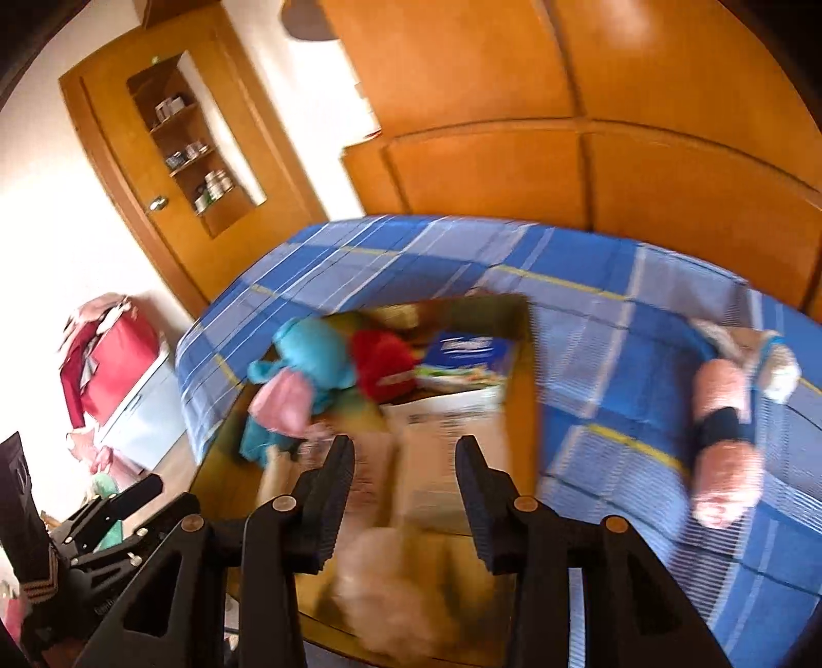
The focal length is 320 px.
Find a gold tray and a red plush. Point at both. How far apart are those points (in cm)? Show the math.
Gold tray: at (226, 481), depth ≈ 25.8 cm
Red plush: at (384, 358), depth ≈ 27.6 cm
Difference in the image plane ≈ 19.7 cm
Depth difference = 27.6 − 25.8 = 1.8 cm
Straight-line distance = √(difference in the image plane² + depth difference²) = √(19.7² + 1.8²) = 19.8 cm
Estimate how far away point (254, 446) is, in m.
0.26
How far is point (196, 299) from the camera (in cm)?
140.8
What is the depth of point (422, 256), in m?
0.45
